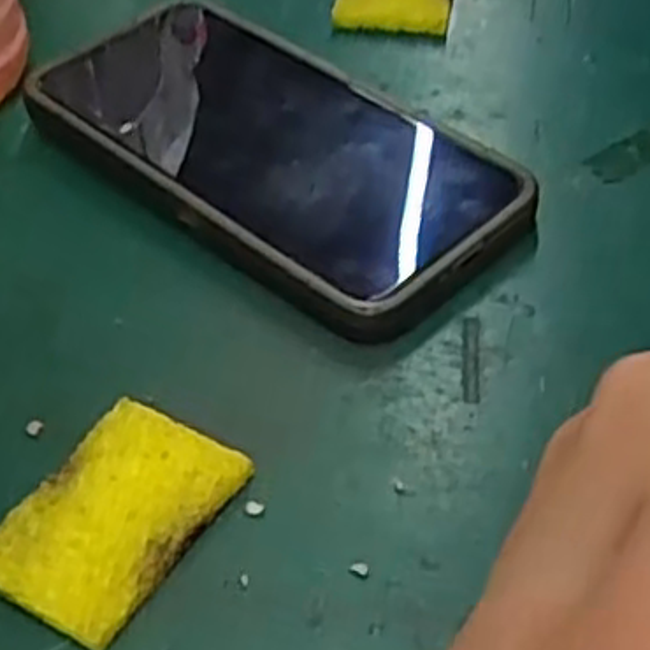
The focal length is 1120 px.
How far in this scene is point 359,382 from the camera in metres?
0.283

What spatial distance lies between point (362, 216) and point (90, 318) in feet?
0.262

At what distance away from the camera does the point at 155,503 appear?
0.253m

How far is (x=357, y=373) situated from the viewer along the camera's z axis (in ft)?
0.936

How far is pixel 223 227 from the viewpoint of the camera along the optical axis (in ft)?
1.016

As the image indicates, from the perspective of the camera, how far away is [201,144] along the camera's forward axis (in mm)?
334

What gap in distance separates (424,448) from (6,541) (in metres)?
0.099

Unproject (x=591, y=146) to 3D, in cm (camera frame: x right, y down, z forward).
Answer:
(8.3, -5.5, 34.7)

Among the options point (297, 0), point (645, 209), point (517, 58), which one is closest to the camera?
point (645, 209)

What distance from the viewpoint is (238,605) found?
0.241m

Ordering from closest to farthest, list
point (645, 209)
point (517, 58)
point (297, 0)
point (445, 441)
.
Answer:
1. point (445, 441)
2. point (645, 209)
3. point (517, 58)
4. point (297, 0)

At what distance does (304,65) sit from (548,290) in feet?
0.375

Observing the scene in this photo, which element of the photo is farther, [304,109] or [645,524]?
[304,109]

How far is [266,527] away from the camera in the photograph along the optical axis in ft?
0.831

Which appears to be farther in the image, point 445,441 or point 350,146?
point 350,146

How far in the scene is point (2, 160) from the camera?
1.169ft

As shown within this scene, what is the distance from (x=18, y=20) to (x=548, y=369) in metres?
0.215

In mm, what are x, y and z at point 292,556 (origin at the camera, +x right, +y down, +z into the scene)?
(-7, 52, 249)

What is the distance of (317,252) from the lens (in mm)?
301

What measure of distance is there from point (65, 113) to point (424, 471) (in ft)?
0.540

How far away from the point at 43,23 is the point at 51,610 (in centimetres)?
25.8

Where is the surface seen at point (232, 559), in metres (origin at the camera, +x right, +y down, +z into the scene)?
(-0.021, 0.052, 0.248)

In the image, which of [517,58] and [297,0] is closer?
[517,58]
